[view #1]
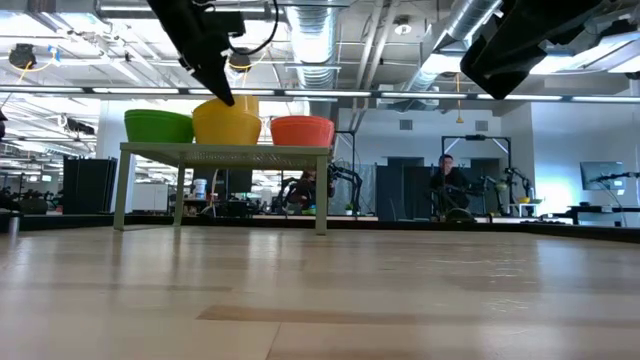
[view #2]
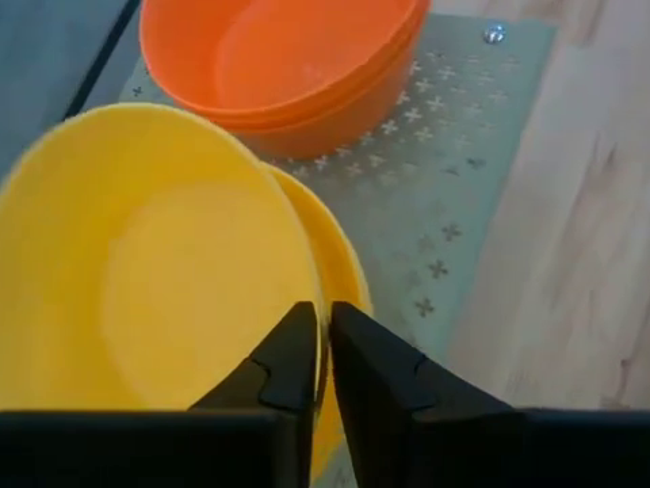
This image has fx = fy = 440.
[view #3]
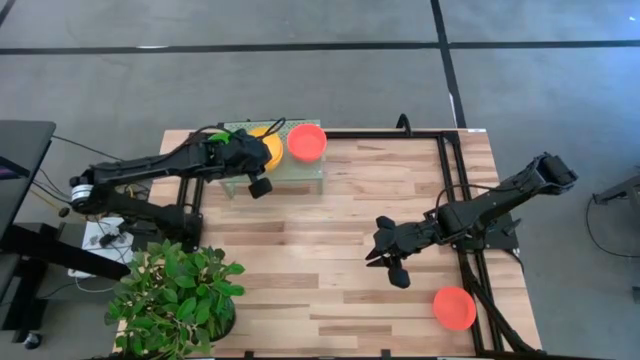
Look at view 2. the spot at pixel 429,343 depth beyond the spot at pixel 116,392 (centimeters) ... 3
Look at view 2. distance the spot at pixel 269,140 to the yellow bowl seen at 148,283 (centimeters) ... 7
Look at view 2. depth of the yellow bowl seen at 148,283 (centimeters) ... 15
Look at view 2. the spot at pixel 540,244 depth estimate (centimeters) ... 31
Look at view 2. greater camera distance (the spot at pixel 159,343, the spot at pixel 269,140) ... spot at pixel 269,140
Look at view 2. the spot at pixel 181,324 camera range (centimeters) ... 15
